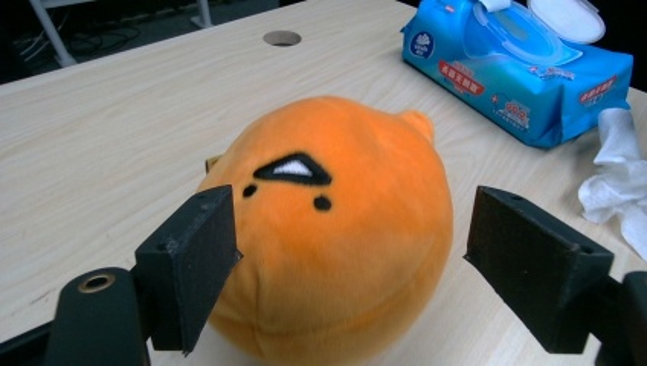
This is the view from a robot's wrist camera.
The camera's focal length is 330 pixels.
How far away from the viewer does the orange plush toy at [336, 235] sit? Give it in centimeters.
11.2 cm
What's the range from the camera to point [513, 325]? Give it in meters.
0.193 m
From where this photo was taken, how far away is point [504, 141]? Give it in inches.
12.2 in
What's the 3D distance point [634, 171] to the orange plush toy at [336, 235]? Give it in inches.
9.8 in
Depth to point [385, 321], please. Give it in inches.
4.7 in
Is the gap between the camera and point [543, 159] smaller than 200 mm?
no
